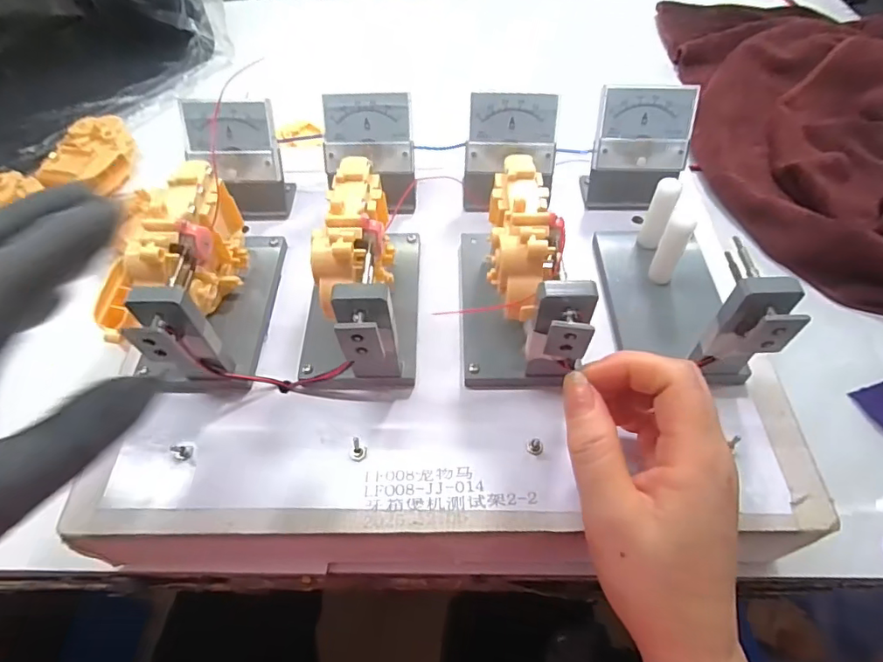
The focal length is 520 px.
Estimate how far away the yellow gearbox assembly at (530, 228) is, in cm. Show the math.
Endpoints: (528, 155), (524, 322)
Actual span ≈ 9.3 cm
Span in pixels = sqrt((528 - 524)^2 + (322 - 155)^2) = 167 px
Depth = focal length * actual span / span in pixels = 520 * 9.3 / 167 = 29.0 cm
